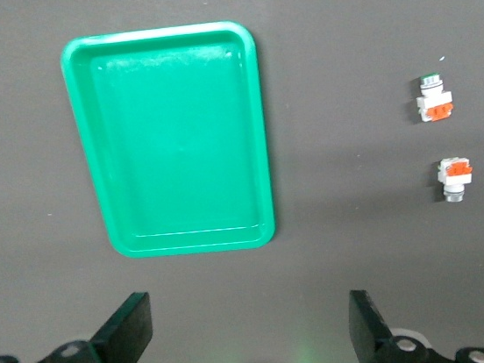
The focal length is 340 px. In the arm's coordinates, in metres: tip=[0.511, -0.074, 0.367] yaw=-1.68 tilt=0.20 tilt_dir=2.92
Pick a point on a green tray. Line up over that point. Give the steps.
Green tray: at (166, 98)
Spot straight below the gripper: (271, 156)
Gap right in the picture ~ -0.152 m
Gap up in the picture ~ 0.089 m
Picture right, in the arm's axes = (cos(yaw), sin(yaw)) = (cos(-1.68), sin(-1.68)) = (-0.109, -0.994)
Picture up, in the arm's axes = (-sin(yaw), cos(yaw)) = (0.994, -0.109)
Move = gap right * picture right + gap up * picture up = -0.152 * (-0.109, -0.994) + 0.089 * (0.994, -0.109) = (0.105, 0.141) m
New position = tip + move = (0.511, -0.074) + (0.105, 0.141) = (0.616, 0.067) m
Distance to move = sqrt(0.105**2 + 0.141**2) = 0.176 m
Lined up before moving (within 0.02 m)? 0.176 >= 0.02, so no
